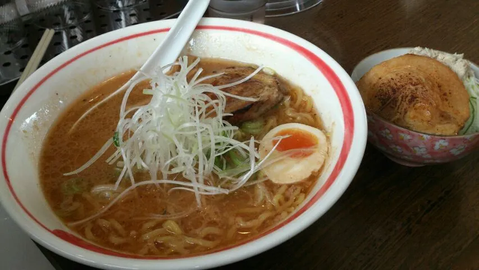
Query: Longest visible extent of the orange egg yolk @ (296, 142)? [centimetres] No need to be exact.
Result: Roughly 3 centimetres.
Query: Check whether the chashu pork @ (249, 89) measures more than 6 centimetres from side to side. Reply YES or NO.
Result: NO
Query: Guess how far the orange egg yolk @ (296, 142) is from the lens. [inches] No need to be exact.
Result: 14 inches from the camera.
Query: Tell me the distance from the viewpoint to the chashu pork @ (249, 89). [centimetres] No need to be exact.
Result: Maybe 38 centimetres.
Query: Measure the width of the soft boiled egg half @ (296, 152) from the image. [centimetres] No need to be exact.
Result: I'd put it at 4 centimetres.
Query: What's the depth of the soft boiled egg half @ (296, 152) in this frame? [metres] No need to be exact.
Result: Maybe 0.34 metres.
